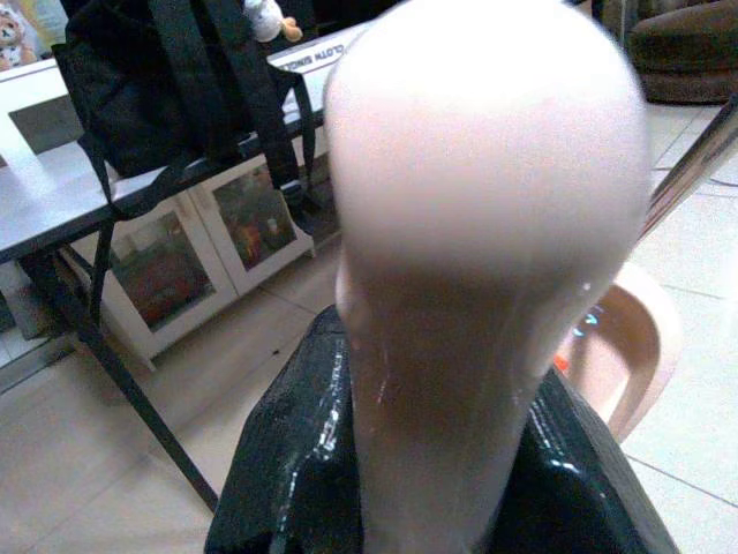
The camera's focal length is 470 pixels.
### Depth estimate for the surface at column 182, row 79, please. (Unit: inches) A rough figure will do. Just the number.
22

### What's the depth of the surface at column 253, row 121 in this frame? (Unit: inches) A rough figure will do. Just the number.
24

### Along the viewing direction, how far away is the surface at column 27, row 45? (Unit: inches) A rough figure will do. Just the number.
46

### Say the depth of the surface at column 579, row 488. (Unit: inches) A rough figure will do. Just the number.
2

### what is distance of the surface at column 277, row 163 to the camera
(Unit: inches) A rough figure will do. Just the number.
25

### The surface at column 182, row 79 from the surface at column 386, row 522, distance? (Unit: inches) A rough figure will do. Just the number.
23

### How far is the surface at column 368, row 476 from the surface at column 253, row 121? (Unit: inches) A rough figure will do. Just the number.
24

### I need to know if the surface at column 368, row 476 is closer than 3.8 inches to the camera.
yes

